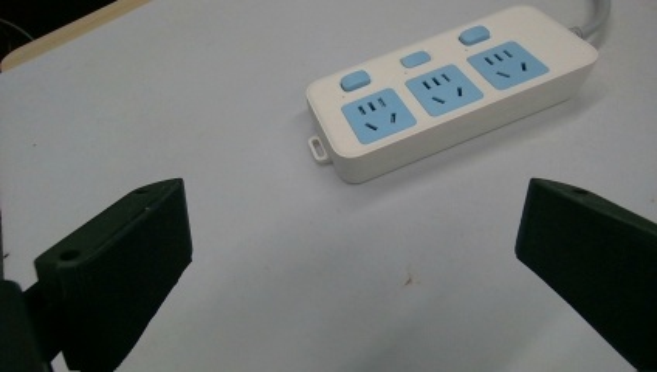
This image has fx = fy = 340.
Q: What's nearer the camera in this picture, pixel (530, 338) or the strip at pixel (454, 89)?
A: Pixel (530, 338).
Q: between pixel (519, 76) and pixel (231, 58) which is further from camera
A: Pixel (231, 58).
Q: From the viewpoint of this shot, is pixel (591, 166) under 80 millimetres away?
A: No.
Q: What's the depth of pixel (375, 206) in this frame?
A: About 198 millimetres.
